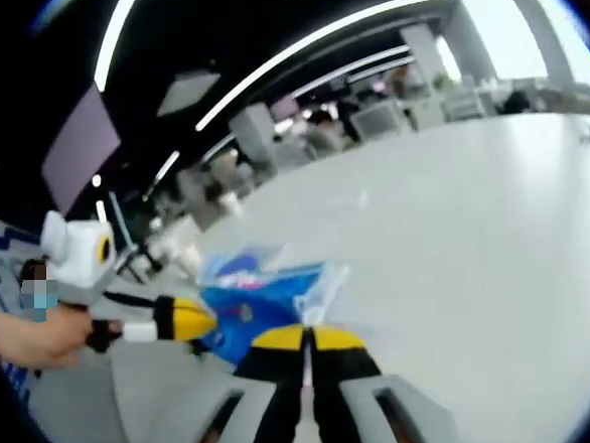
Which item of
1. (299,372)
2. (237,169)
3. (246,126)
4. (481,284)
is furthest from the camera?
(246,126)

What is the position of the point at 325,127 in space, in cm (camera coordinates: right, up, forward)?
(35.1, 110.8, 232.2)

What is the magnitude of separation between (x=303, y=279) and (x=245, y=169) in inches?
120.05

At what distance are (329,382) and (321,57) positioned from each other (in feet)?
18.05

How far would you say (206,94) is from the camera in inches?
133.46

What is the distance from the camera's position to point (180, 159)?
4.61 metres

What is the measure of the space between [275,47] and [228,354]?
4309 mm

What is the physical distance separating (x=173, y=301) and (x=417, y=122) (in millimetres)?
3066

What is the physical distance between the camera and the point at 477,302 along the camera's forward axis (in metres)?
0.13

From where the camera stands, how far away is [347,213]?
1.318 ft

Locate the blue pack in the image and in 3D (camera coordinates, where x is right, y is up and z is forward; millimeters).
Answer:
[249, 313], at (-41, -81, 173)

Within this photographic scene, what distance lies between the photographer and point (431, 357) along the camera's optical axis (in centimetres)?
11.6

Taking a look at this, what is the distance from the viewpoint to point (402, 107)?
7.128 feet

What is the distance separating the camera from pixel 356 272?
0.25 metres

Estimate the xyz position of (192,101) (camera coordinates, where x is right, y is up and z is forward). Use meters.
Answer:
(-1.831, 2.156, 3.059)

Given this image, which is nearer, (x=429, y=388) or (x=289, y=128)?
(x=429, y=388)

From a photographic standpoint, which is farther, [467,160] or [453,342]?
[467,160]

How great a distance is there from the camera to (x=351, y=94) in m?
2.71
